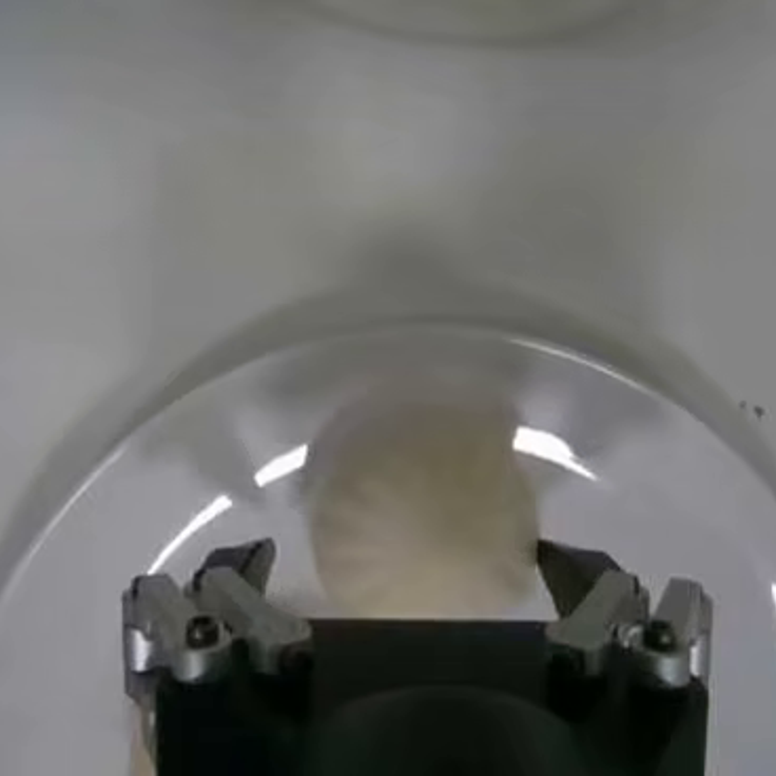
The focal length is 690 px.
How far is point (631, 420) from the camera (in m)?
0.247
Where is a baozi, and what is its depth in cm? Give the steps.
Location: (416, 507)
Endpoints: (302, 505), (536, 505)
Apparent size = 536 - 302 = 234 px
Physical size ≈ 8.4 cm
Depth = focal length × physical size / apparent size = 690 × 8.4 / 234 = 24.8 cm
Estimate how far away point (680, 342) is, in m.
0.265
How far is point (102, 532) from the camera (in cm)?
22.5
